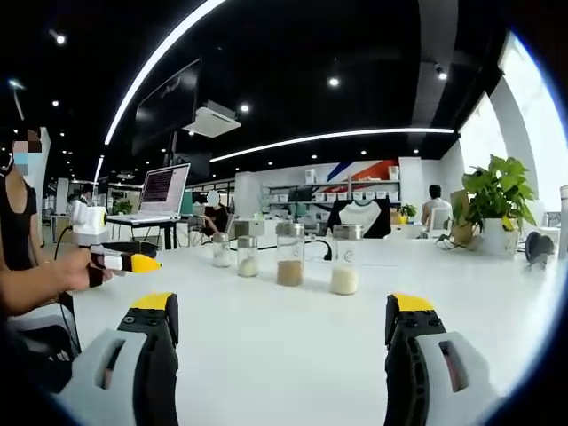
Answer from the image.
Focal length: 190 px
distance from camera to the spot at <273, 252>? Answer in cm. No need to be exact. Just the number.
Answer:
67
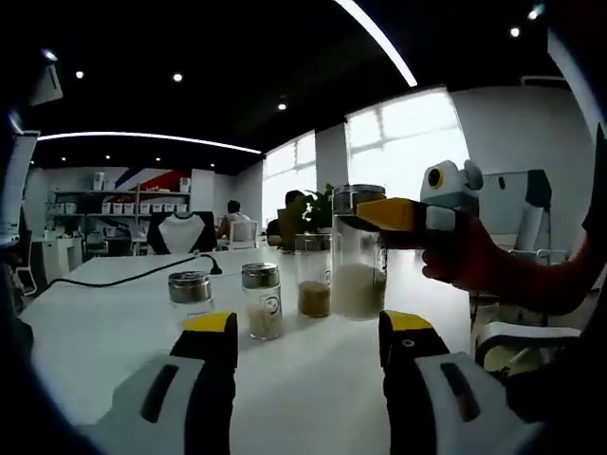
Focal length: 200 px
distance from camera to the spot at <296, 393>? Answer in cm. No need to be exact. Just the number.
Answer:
12
